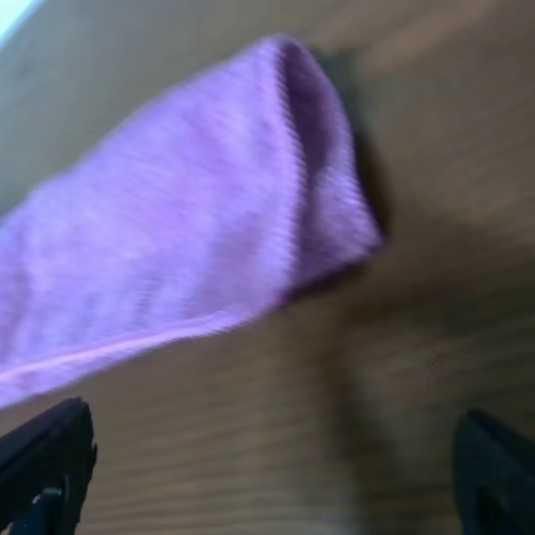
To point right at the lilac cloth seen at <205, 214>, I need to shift 2 cm to the left and 2 cm up.
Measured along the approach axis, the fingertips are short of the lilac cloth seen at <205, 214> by 8 cm.
